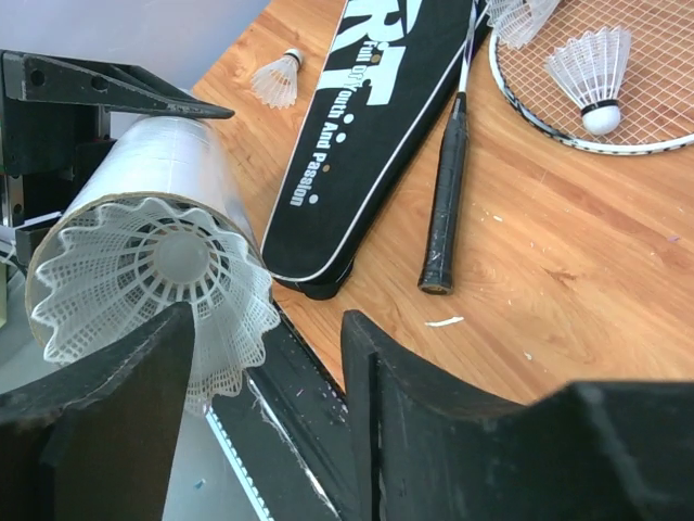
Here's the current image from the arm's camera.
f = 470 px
**If the wrist camera were rolled a half turn about its viewing axis before the shot, which side of the racket handle seen at 436,279 would the white-framed racket seen at 682,100 appear on, left or right?**
left

**From the camera's view, which side of the white-framed racket seen at 682,100 should I push, right or left, to slide it away from the racket handle seen at 436,279?**
left

